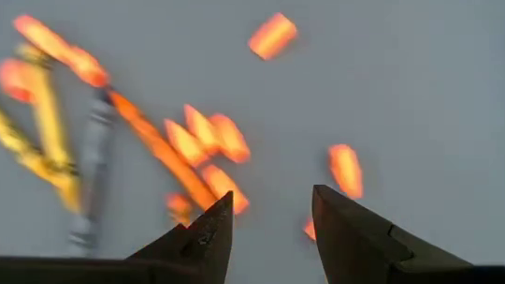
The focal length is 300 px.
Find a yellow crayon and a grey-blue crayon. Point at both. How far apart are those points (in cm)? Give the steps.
Yellow crayon: at (36, 72), depth ≈ 15.9 cm
Grey-blue crayon: at (102, 113), depth ≈ 15.8 cm
Gap across the image ≈ 4.2 cm
Depth gap = 15.9 - 15.8 = 0.1 cm
Straight-line distance = √(gap across the image² + depth gap²) = √(4.2² + 0.1²) = 4.2 cm
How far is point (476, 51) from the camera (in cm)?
19.2
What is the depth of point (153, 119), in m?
0.166
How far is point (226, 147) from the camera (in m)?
0.157
